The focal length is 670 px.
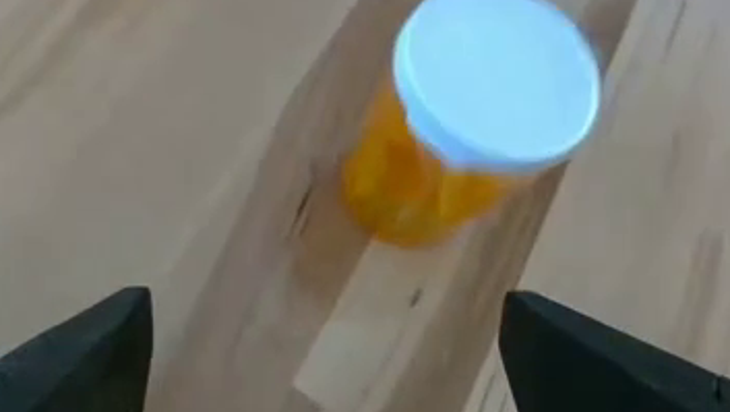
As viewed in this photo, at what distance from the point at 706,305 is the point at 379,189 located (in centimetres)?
11.7

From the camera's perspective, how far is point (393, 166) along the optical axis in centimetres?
16.7

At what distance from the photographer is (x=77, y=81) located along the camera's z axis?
193 mm

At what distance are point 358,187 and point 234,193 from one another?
0.119ft

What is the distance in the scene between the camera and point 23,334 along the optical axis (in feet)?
0.538

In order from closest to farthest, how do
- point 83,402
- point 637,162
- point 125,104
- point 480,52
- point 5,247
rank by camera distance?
1. point 83,402
2. point 480,52
3. point 5,247
4. point 125,104
5. point 637,162

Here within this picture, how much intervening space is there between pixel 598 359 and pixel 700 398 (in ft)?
0.041

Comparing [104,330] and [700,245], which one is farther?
[700,245]

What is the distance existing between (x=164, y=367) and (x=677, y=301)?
15.8 centimetres

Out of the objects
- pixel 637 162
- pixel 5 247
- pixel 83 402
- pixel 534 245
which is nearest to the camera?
pixel 83 402

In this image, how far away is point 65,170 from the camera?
7.17 inches

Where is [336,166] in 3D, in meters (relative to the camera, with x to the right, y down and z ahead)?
(-0.010, -0.012, 0.206)

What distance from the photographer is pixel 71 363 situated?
2.83 inches

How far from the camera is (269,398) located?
0.176 meters

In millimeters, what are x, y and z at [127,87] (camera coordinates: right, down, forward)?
(-72, -36, 196)

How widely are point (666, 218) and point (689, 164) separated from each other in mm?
24

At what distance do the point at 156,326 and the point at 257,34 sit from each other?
0.327 feet

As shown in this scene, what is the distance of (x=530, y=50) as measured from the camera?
0.489 ft

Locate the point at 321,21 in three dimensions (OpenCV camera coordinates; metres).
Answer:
(-0.015, -0.062, 0.224)

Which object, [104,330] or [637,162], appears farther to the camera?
[637,162]

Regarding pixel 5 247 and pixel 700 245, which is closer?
pixel 5 247

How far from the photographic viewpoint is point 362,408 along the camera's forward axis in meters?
0.182

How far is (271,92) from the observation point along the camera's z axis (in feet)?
0.687
